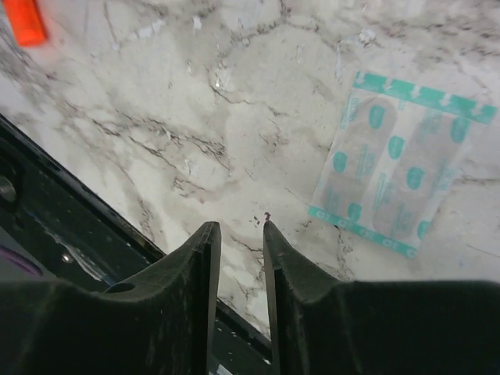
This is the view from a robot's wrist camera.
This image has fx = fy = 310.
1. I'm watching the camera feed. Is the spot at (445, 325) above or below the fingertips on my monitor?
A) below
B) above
A)
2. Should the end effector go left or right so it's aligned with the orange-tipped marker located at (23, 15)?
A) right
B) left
B)
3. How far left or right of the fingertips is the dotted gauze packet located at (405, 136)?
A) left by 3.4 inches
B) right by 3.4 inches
B)
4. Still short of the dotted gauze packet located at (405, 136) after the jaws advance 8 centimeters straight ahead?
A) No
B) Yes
A)
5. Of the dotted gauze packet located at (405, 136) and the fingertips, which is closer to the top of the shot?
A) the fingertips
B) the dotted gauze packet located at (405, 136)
B)
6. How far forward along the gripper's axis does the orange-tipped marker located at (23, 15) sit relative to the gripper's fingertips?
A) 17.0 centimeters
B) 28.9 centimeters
A)
